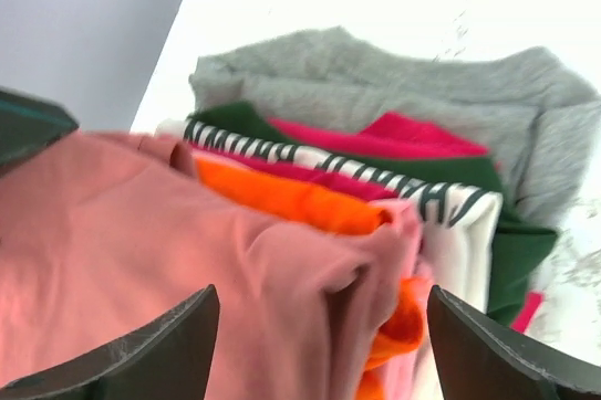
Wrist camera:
Only counting the approach direction, the cloth located at x=520, y=105 is forward of the fingertip plane by 0.124 metres.
